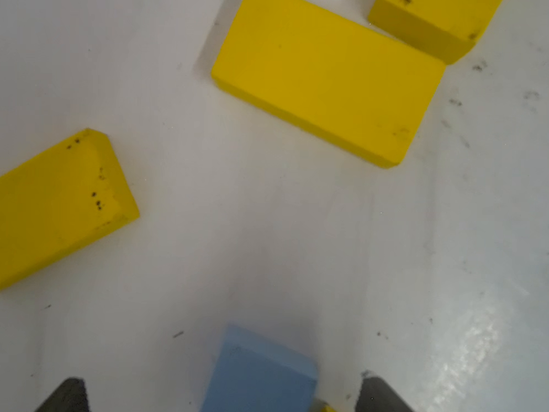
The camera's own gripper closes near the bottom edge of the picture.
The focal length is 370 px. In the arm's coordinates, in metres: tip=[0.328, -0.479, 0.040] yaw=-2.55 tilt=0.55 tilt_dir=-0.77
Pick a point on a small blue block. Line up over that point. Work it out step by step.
Small blue block: at (264, 379)
Where the gripper would land: (230, 379)
Error right in the picture ~ 0.010 m
Error up in the picture ~ 0.001 m
Picture right, in the arm's axes = (cos(yaw), sin(yaw)) = (cos(-2.55), sin(-2.55)) = (-0.830, -0.558)
Picture up, in the arm's axes = (-sin(yaw), cos(yaw)) = (0.558, -0.830)
Move = error right * picture right + error up * picture up = 0.010 * (-0.830, -0.558) + 0.001 * (0.558, -0.830) = (-0.008, -0.006) m
New position = tip + move = (0.328, -0.479) + (-0.008, -0.006) = (0.320, -0.485) m
Length of the move = sqrt((-0.008)**2 + (-0.006)**2) = 0.010 m
Lined up already (within 0.02 m)? 0.010 < 0.02, so yes
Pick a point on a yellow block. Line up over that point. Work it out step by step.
Yellow block: at (61, 200)
Where the gripper would land: (230, 379)
Error right in the picture ~ -0.051 m
Error up in the picture ~ 0.049 m
Picture right, in the arm's axes = (cos(yaw), sin(yaw)) = (cos(-2.55), sin(-2.55)) = (-0.830, -0.558)
Picture up, in the arm's axes = (-sin(yaw), cos(yaw)) = (0.558, -0.830)
Move = error right * picture right + error up * picture up = -0.051 * (-0.830, -0.558) + 0.049 * (0.558, -0.830) = (0.070, -0.012) m
New position = tip + move = (0.328, -0.479) + (0.070, -0.012) = (0.398, -0.491) m
Length of the move = sqrt(0.070**2 + (-0.012)**2) = 0.071 m
Lined up already (within 0.02 m)? 0.071 >= 0.02, so no
